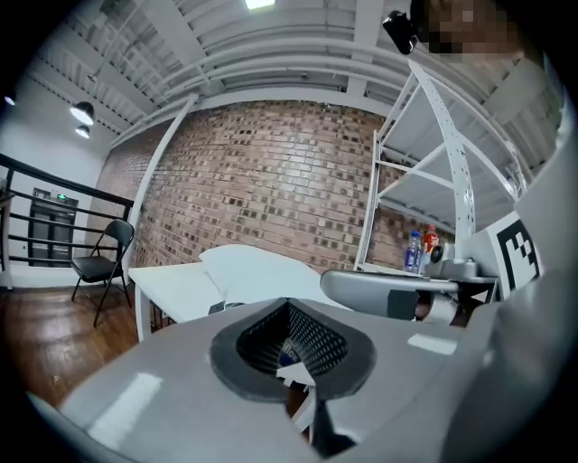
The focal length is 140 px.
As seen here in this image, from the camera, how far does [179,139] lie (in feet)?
4.031

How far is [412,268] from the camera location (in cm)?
51.9

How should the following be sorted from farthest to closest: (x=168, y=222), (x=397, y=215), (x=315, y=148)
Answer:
(x=168, y=222), (x=315, y=148), (x=397, y=215)

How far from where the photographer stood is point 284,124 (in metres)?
1.007

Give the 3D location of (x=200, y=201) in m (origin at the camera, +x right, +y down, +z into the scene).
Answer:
(-0.744, -0.249, 1.023)

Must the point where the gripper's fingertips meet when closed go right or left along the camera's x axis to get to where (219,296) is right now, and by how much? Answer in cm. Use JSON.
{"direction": "left", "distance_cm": 26.3}

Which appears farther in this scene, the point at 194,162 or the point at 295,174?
the point at 194,162

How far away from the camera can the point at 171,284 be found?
0.410m

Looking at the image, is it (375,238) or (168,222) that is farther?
(168,222)

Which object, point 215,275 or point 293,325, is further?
point 215,275

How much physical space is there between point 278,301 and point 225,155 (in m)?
1.306

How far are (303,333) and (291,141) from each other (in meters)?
1.183

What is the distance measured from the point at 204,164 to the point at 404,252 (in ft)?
5.781

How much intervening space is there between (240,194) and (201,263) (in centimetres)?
54.8

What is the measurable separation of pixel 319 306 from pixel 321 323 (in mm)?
28

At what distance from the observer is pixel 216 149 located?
1.081 metres

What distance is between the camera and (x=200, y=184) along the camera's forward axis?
1051 mm

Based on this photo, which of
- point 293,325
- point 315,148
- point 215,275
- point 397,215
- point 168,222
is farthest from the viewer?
point 168,222

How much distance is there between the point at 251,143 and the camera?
102.6 cm

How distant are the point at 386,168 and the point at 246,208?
107.7 cm

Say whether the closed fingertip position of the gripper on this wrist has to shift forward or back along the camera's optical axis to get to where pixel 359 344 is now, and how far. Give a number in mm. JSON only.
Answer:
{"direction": "back", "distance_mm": 65}

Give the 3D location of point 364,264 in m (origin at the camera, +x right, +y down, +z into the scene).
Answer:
(0.424, 0.188, 0.690)

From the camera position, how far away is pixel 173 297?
35.0cm

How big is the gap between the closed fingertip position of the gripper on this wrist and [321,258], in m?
0.752

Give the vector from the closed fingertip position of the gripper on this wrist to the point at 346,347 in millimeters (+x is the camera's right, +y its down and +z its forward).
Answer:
(18, -2, -64)

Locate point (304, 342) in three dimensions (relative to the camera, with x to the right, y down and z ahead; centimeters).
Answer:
(1.1, 7.6, 7.8)

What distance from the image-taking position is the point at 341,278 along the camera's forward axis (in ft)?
0.333
